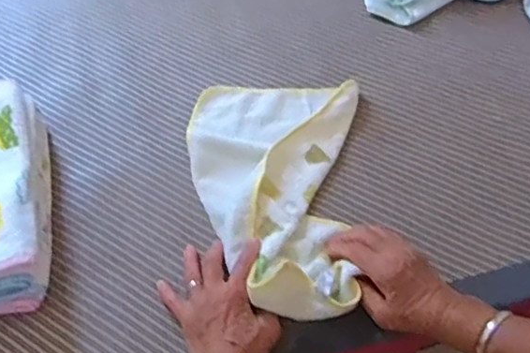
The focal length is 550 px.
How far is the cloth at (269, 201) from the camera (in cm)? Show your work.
Endpoints: (278, 88), (278, 316)
True span ≈ 27.6 cm
Span in pixels = 316 - 88 = 228 px
Depth = focal length * true span / span in pixels = 550 * 27.6 / 228 = 66.6 cm
